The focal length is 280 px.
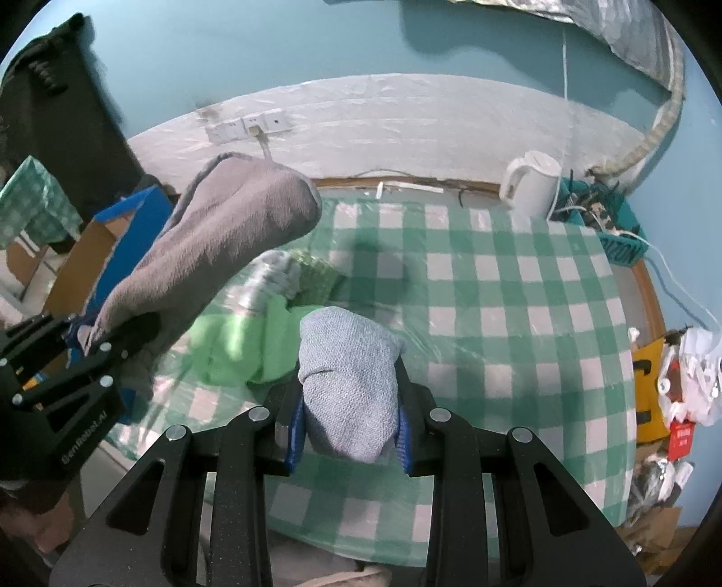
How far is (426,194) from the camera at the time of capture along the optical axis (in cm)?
90.2

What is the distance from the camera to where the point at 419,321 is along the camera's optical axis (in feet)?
0.962

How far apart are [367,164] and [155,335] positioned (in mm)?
920

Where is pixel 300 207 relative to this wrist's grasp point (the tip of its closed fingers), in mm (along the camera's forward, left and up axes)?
(55, 34, 95)

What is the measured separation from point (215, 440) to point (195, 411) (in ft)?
0.771

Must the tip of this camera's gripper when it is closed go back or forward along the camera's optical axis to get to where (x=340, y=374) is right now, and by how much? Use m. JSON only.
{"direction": "back", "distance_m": 0.038}

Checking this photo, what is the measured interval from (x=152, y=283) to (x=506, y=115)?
930 millimetres

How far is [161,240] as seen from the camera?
0.517ft

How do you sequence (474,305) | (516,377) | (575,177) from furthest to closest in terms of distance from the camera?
(575,177) > (474,305) > (516,377)

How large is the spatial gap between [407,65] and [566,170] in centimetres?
64.3

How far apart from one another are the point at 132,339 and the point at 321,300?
0.691ft

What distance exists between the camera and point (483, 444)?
66 mm

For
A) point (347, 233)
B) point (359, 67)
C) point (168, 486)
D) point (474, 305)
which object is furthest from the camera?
point (359, 67)

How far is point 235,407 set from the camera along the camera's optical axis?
0.837 feet

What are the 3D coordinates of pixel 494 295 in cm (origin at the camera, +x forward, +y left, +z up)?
(29.1, -16.9, -0.3)

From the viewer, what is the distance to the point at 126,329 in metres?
0.121

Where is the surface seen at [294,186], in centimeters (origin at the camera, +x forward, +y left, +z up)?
(18.3, 3.7, 7.4)

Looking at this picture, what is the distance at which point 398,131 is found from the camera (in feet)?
2.517

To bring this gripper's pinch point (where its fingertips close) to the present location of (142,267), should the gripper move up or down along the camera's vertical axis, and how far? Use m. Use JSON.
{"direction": "up", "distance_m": 0.052}

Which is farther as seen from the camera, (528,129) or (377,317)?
(528,129)

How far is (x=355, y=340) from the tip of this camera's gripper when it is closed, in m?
0.035

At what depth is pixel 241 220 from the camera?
15.9cm

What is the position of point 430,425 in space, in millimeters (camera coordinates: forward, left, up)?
(73, -24, -39)

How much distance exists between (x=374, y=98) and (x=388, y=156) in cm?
22.0

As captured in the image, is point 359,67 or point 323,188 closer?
point 359,67

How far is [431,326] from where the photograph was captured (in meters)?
0.288

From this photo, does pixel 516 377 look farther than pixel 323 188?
No
